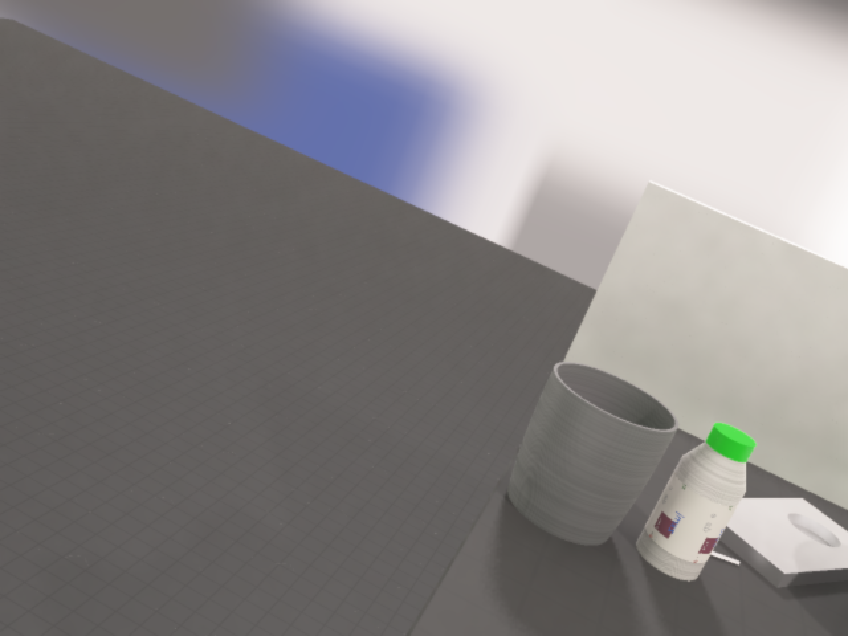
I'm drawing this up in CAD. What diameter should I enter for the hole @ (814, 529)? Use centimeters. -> 5 centimeters
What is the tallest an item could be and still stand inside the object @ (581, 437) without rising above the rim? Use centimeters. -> 9 centimeters
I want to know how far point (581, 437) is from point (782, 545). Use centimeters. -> 24 centimeters
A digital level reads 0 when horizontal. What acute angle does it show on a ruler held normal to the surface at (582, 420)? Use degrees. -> 1°
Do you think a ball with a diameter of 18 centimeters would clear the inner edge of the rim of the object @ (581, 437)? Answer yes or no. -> no
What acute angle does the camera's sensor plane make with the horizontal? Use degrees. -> 73°
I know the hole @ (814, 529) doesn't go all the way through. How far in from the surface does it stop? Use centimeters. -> 1 centimeter
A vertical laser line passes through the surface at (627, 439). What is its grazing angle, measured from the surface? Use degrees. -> 0°
